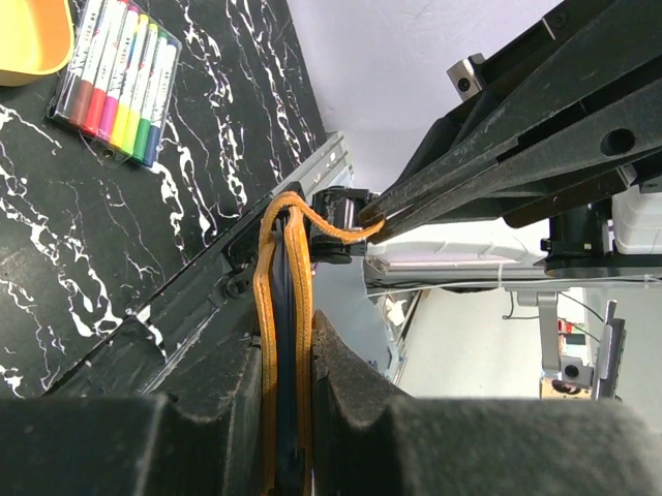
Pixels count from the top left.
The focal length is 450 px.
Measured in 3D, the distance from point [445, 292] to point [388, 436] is 372.8 cm.
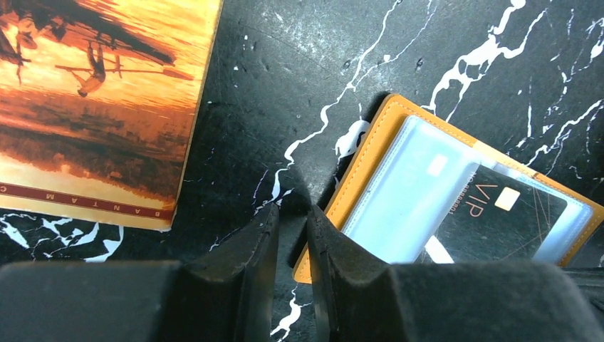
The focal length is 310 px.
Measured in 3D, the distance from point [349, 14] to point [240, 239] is 9.8 cm.
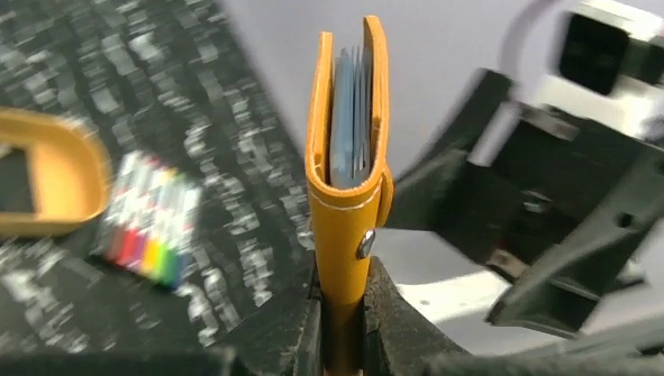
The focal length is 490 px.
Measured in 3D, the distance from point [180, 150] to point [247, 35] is 35.1 cm.
